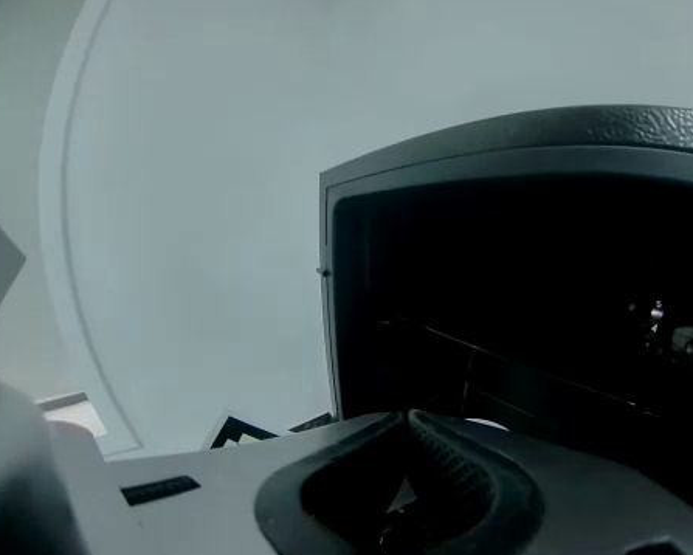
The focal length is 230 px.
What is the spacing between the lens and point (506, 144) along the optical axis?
91mm

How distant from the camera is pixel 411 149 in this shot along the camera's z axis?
0.476 feet

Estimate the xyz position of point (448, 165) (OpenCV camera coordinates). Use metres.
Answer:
(0.057, -0.068, 0.123)

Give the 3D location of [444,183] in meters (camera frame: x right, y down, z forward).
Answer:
(0.057, -0.058, 0.129)

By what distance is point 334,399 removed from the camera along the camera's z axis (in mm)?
313

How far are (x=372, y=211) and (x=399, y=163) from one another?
0.331ft

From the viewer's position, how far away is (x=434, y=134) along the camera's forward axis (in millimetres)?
128

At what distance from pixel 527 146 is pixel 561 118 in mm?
21

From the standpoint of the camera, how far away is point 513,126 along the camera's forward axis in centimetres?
8.6

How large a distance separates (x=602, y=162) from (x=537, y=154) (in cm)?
3.0

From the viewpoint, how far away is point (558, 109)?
6.6cm

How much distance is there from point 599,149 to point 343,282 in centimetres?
24.3

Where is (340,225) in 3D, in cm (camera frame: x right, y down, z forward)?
(-0.8, -5.5, 25.2)

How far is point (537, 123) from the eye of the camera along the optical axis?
0.075 m

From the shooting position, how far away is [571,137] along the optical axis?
64mm

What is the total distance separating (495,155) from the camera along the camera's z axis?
9.7 centimetres
